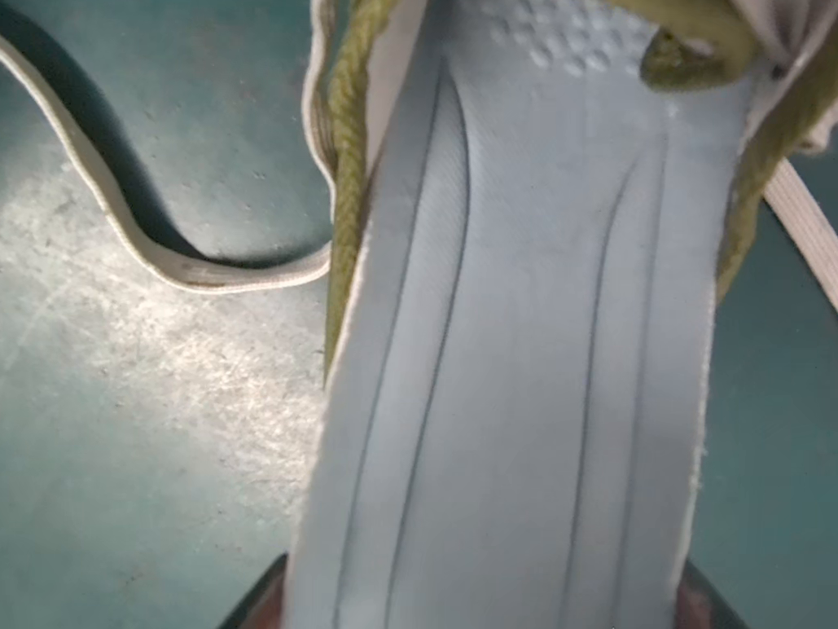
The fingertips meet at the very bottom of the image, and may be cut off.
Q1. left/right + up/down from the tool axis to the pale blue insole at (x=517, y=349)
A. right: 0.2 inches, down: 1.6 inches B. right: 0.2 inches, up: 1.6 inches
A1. B

